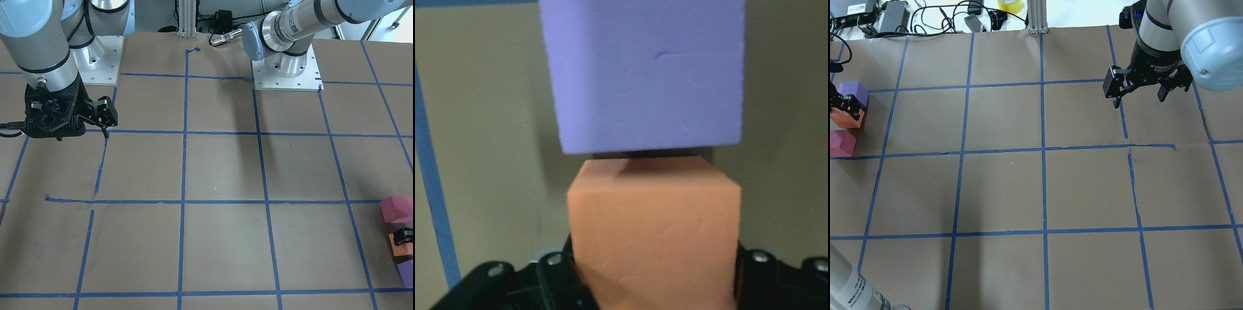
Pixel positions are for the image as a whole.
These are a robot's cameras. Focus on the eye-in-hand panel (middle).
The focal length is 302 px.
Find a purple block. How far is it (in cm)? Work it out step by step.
Pixel: (641, 71)
Endpoints: (551, 77), (743, 77)
Apparent size = 743 - 551 = 192 px
Real size ≈ 6.1 cm
Distance = focal length × real size / apparent size = 302 × 6.1 / 192 = 9.6 cm
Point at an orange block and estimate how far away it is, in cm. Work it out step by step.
Pixel: (653, 232)
Endpoints: (571, 233), (738, 233)
Apparent size = 738 - 571 = 167 px
Real size ≈ 6.0 cm
Distance = focal length × real size / apparent size = 302 × 6.0 / 167 = 10.9 cm
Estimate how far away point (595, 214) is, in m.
0.108
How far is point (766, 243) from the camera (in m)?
0.180
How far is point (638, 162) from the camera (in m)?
0.146
